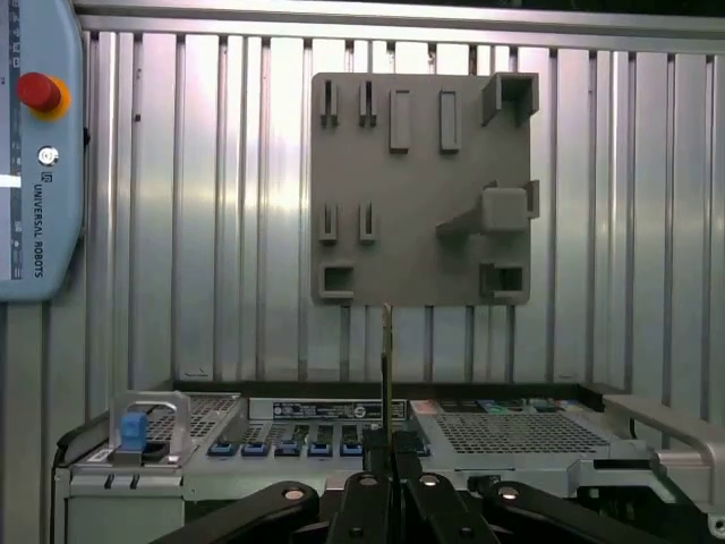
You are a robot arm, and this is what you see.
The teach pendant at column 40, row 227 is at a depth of thirty-eight centimetres.
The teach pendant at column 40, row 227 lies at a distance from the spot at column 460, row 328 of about thirty-eight centimetres.
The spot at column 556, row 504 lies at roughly eleven centimetres from the camera.
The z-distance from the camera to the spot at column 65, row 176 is thirty-eight centimetres.
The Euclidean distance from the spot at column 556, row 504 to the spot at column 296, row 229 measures thirty-five centimetres.
